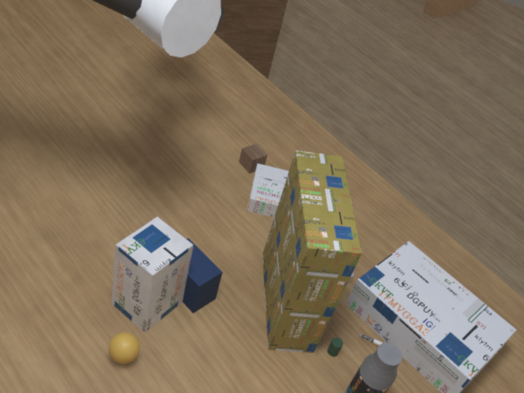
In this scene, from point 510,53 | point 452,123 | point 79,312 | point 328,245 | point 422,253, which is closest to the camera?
point 328,245

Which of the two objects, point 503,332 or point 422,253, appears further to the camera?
point 422,253

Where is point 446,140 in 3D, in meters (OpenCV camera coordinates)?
(0.755, -0.229, 2.636)

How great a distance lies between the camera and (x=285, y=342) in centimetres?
83.6

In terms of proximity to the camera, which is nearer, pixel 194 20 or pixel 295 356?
pixel 194 20

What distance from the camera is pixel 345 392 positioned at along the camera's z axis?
0.822m

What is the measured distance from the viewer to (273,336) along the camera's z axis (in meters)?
0.825

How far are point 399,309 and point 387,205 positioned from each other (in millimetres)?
272

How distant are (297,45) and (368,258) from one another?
2.074m

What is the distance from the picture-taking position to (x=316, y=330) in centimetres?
81.9

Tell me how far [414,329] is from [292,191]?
245mm

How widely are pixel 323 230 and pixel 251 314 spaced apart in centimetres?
21.6

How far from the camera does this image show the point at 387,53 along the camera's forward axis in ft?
9.951

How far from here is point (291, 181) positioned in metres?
0.821

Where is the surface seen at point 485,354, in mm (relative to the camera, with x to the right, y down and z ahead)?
(291, 206, 839)

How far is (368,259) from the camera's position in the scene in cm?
99.7

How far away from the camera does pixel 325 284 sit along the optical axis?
75.1cm
